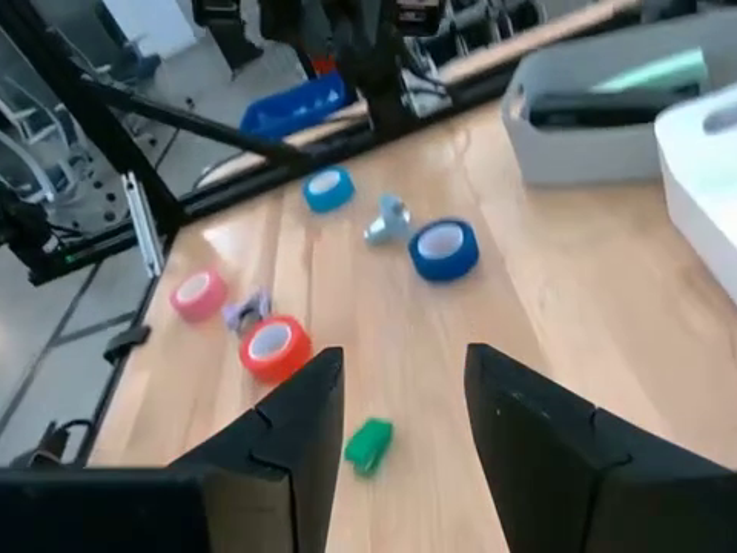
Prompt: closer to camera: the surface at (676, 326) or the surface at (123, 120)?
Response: The surface at (676, 326).

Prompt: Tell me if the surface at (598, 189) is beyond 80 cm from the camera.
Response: Nope.

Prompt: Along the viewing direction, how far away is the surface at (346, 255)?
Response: 53.8 cm.

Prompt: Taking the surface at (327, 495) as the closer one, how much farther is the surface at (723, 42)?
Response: 36.6 cm.

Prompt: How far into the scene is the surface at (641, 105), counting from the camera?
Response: 44.4 cm.

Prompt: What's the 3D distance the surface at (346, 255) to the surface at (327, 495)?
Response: 45.9 cm.

